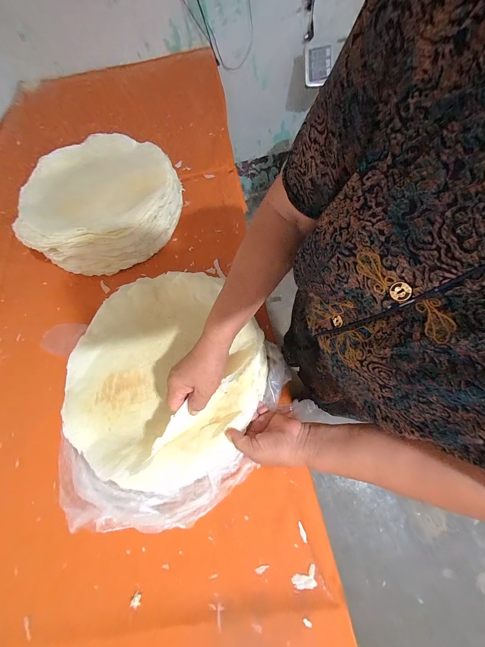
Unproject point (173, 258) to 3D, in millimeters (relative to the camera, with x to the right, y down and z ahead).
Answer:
(-162, -150, 532)

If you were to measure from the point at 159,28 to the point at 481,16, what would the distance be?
37.17 inches

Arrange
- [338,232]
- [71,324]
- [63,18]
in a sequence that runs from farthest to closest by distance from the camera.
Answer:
1. [63,18]
2. [71,324]
3. [338,232]

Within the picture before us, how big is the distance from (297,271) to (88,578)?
500 mm

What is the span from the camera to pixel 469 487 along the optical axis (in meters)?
0.20

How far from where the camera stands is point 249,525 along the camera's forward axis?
33.1 cm

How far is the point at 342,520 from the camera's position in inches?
36.12

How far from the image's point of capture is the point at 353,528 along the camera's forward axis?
2.953ft

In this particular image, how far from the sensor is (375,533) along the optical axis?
0.88 meters

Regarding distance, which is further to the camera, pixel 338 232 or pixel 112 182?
pixel 112 182

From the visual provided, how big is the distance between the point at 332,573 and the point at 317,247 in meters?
0.41

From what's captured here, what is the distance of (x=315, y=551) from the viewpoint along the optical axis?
0.31 m

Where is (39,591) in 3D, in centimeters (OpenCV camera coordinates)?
(-27.6, 36.2, 30.1)

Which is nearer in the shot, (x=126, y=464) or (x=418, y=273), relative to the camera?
(x=418, y=273)

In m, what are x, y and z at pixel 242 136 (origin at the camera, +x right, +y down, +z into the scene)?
(-0.002, -0.853, 1.056)

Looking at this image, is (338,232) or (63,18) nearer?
(338,232)

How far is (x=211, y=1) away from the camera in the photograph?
24.96 inches

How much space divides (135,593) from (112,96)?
3.630ft

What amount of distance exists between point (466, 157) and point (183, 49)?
1001 millimetres

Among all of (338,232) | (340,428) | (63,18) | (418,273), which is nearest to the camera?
(418,273)

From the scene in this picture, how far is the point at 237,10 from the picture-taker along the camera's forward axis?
677 millimetres

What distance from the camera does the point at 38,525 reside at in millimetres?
338

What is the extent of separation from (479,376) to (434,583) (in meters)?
1.19
